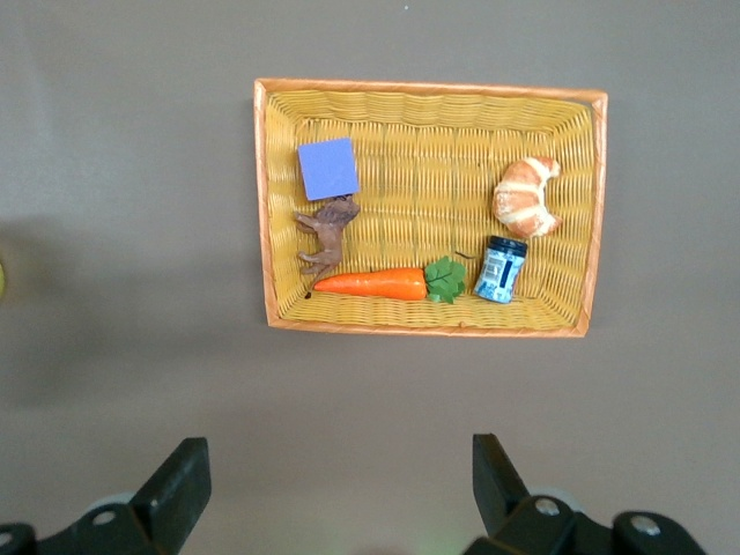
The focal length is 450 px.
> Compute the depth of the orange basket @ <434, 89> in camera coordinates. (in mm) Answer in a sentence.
Along the camera's viewing axis, the orange basket @ <434, 89> is 478 mm out.
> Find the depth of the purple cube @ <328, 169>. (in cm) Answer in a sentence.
Looking through the camera, the purple cube @ <328, 169> is about 49.7 cm away.
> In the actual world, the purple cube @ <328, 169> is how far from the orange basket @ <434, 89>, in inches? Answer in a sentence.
The orange basket @ <434, 89> lies at a distance from the purple cube @ <328, 169> of about 5.6 in.
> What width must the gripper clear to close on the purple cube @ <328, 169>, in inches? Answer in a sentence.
The span of the purple cube @ <328, 169> from edge to edge is 2.4 in.
